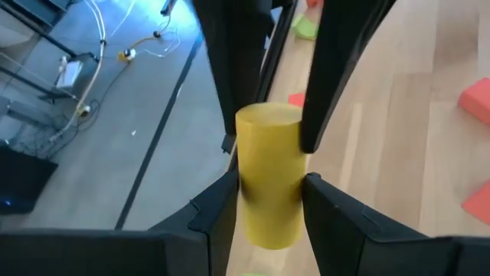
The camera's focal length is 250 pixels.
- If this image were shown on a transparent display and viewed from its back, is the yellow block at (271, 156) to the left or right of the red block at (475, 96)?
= right
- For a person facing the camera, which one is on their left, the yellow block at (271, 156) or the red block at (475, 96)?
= the red block
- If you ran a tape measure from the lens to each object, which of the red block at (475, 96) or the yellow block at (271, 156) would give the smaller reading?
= the yellow block
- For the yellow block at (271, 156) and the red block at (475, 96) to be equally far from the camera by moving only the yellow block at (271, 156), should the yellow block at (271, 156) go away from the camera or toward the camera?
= away from the camera
